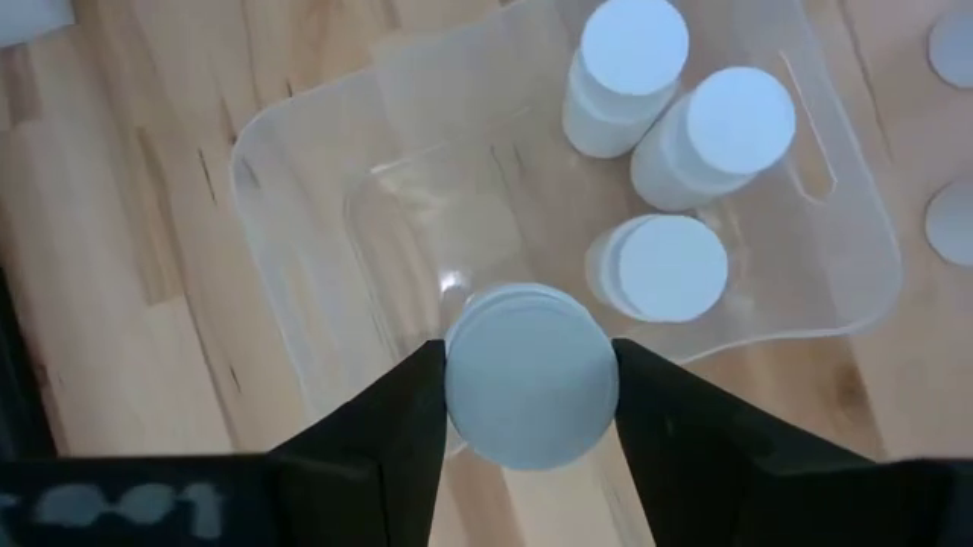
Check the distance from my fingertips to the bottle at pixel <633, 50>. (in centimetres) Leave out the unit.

11.5

